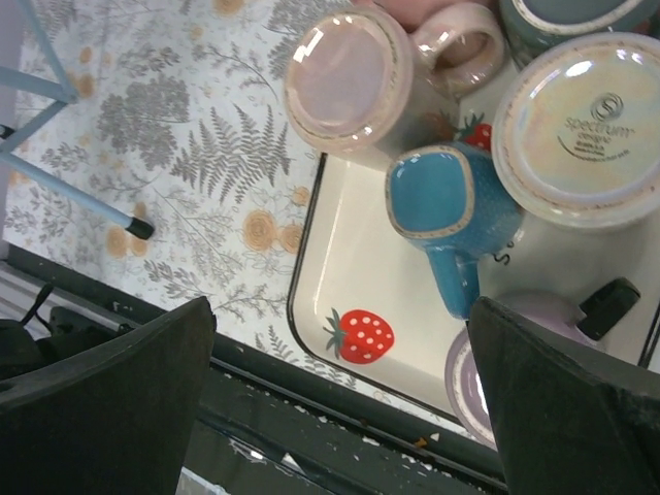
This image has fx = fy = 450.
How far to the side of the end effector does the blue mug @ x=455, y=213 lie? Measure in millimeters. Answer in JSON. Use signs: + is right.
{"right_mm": 61}
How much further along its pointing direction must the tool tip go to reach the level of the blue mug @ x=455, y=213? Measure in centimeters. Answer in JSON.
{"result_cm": 8.7}
